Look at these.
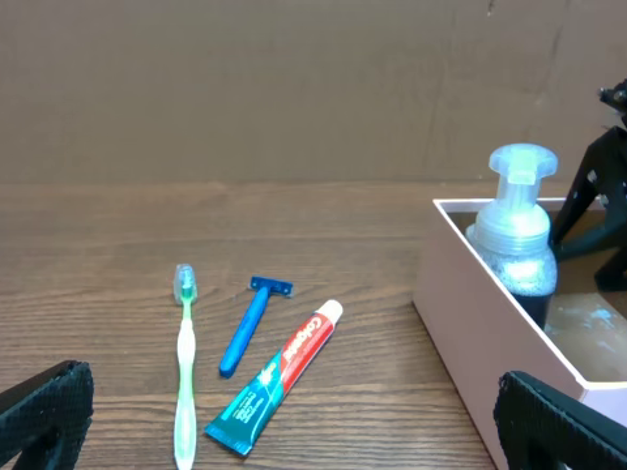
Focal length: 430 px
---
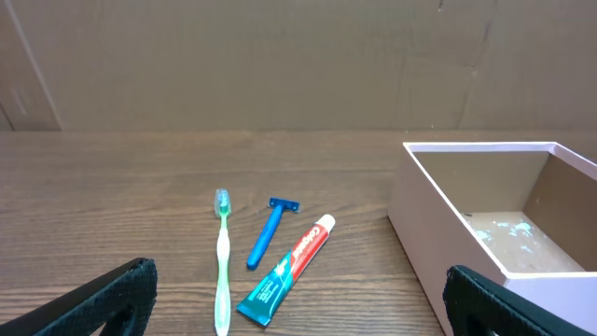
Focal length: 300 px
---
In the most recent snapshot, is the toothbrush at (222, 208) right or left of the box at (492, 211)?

left

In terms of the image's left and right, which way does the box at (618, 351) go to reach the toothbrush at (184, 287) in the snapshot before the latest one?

left

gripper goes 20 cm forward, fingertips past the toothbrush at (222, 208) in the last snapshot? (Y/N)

N

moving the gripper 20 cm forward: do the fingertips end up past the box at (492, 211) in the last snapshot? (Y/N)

N

